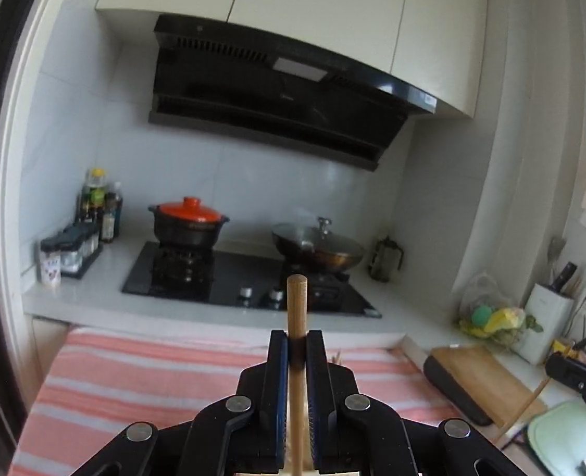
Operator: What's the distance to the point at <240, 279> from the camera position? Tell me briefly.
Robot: The point at <240, 279> sits about 38.3 inches away.
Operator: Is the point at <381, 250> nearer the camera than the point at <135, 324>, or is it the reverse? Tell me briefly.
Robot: It looks like the point at <135, 324> is nearer.
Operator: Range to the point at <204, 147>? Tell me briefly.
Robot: The camera is 45.0 inches from the point at <204, 147>.
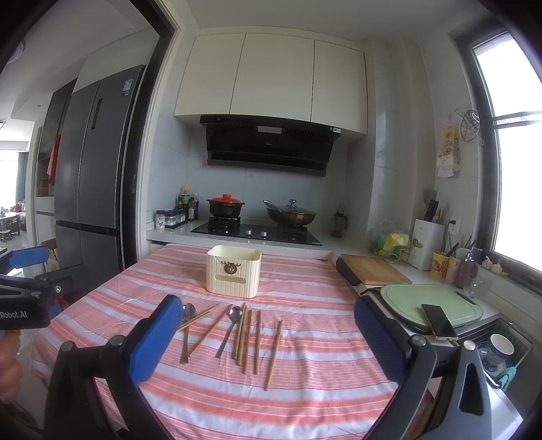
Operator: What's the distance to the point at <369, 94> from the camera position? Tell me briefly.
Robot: The point at <369, 94> sits about 40.7 inches away.
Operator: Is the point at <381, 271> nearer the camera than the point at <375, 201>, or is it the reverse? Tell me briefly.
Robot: It looks like the point at <381, 271> is nearer.
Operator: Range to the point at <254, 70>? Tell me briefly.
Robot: The camera is 41.0 inches from the point at <254, 70>.
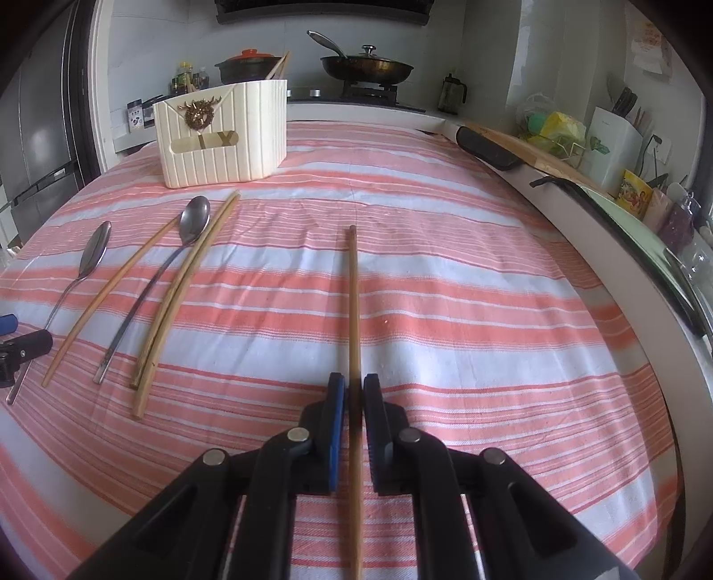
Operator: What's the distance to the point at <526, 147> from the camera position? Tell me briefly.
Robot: The point at <526, 147> sits about 13.9 inches away.
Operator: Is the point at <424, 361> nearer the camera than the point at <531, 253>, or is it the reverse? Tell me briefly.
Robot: It looks like the point at <424, 361> is nearer.
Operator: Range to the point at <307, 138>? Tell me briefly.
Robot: The camera is 17.3 inches from the point at <307, 138>.
